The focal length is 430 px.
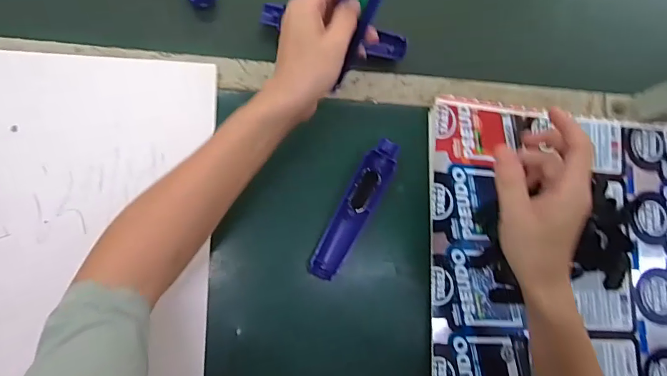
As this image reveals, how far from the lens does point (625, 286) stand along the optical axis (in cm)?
52.2

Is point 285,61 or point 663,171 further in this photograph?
point 663,171

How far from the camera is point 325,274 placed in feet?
1.531

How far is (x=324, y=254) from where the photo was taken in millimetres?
472

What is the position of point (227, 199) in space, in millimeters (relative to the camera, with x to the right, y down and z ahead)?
(-96, 11, 392)

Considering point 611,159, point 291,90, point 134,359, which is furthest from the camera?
point 611,159

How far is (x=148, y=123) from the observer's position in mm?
466

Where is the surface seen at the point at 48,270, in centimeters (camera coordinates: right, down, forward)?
(-28.7, 8.3, 43.8)

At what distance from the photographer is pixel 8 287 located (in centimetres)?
42.9

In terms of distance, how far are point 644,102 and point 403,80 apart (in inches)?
12.54

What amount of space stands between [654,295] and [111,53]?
2.290ft

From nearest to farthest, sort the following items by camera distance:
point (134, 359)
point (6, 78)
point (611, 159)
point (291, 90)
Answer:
point (134, 359) → point (291, 90) → point (6, 78) → point (611, 159)

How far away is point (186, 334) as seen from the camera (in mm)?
442

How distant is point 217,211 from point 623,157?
0.503 m

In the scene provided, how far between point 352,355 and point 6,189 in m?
0.397

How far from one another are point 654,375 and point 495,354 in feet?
0.674

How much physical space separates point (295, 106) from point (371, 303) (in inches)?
9.53

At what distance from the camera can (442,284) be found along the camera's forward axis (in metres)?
0.485

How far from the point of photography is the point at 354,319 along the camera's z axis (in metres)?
0.487

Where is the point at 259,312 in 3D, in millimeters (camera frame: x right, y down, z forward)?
(-81, 136, 473)

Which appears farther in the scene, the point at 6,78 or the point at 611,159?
the point at 611,159

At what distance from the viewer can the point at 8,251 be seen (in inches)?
17.08

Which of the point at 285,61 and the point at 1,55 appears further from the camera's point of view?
the point at 1,55
